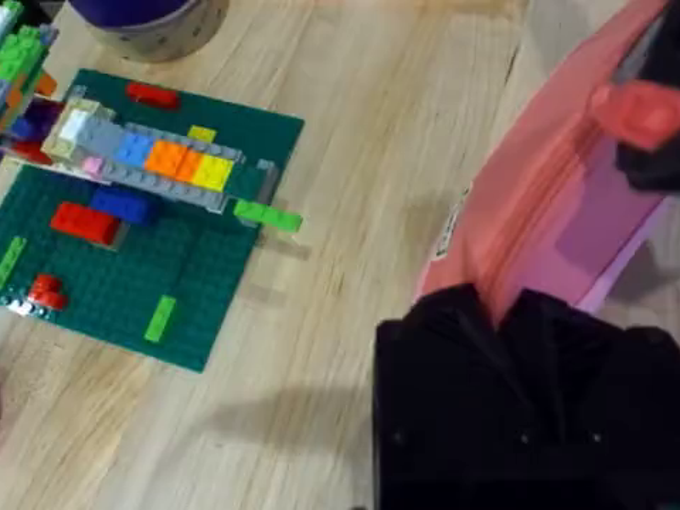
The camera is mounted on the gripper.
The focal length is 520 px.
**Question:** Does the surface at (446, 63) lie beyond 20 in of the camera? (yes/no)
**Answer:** No.

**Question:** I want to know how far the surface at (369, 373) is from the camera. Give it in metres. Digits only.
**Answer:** 0.264

